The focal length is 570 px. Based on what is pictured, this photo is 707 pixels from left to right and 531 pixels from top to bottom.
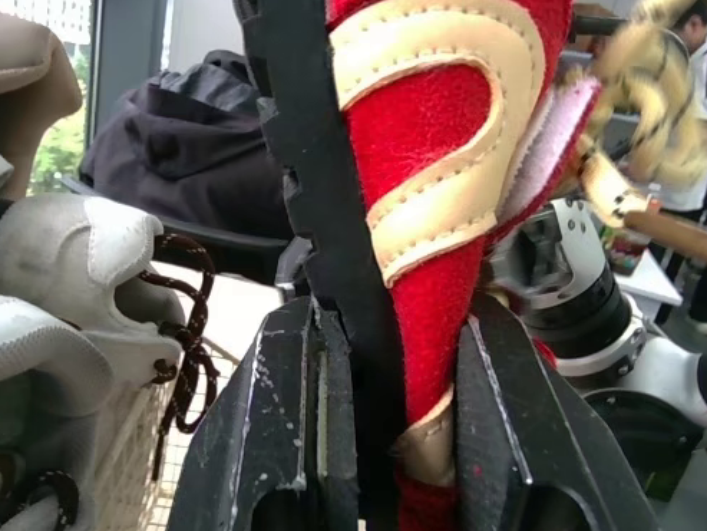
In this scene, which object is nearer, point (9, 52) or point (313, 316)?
point (313, 316)

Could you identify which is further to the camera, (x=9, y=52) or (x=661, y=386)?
(x=661, y=386)

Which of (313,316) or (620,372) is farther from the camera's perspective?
(620,372)

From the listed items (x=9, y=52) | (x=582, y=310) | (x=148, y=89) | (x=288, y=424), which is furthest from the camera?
(x=148, y=89)

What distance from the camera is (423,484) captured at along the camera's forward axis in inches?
3.05

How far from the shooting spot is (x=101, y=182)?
2.911 feet

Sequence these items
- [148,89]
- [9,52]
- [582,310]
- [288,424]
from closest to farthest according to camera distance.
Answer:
[288,424] → [9,52] → [582,310] → [148,89]

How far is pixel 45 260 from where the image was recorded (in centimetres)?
18.4

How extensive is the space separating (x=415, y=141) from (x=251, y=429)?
4.0 cm

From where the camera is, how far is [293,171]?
3.03 inches

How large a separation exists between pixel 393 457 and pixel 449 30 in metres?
0.058

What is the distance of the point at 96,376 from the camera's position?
148mm

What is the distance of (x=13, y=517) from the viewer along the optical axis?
125mm

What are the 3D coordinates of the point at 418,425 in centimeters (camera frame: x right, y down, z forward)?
(0.9, 2.2, 7.6)

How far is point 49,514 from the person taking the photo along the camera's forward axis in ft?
0.425

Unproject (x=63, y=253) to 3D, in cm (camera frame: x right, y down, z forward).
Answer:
(-9.8, -0.4, 18.7)

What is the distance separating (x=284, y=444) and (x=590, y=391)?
11.90 inches

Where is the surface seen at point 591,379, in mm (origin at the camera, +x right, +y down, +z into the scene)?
(133, 64, 318)

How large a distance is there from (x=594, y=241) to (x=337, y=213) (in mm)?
243

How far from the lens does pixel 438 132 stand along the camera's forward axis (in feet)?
0.235

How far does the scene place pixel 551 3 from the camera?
73 mm
